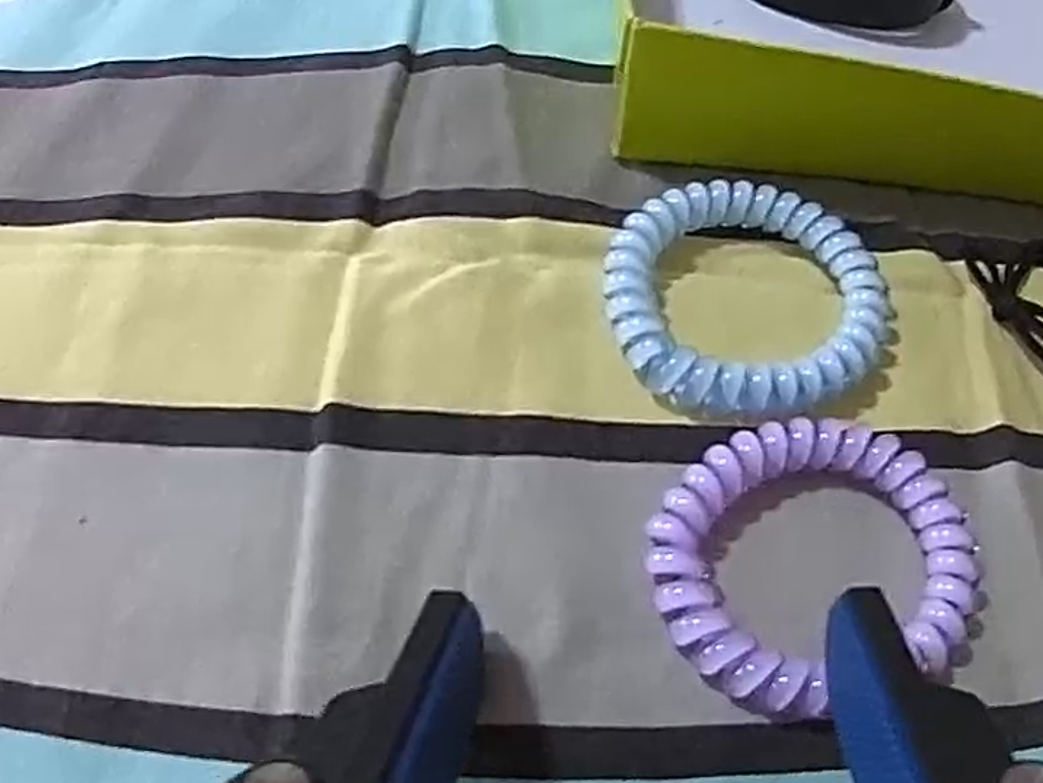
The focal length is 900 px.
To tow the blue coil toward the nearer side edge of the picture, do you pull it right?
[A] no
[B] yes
B
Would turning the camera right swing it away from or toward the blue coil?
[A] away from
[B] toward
B
